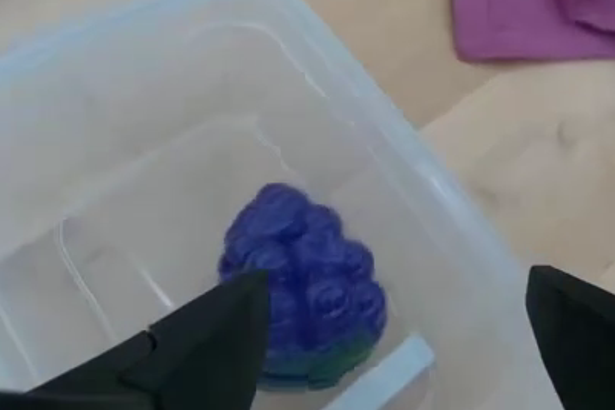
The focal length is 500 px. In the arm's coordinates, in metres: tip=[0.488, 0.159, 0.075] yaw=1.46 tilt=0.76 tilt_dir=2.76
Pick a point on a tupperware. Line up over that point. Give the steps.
Tupperware: at (2, 155)
Spot straight below the gripper: (362, 320)
Error right in the image ≈ -0.120 m
Error up in the image ≈ 0.057 m
Image right, in the arm's axes = (cos(yaw), sin(yaw)) = (cos(1.46), sin(1.46)) = (0.111, 0.994)
Image up, in the arm's axes = (-sin(yaw), cos(yaw)) = (-0.994, 0.111)
Move = error right × image right + error up × image up = -0.120 × (0.111, 0.994) + 0.057 × (-0.994, 0.111) = (-0.070, -0.113) m
New position = tip + move = (0.488, 0.159) + (-0.070, -0.113) = (0.418, 0.046) m
Length of the move = √((-0.070)² + (-0.113)²) = 0.133 m
Lined up before the move (within 0.02 m)? 0.133 ≥ 0.02, so no
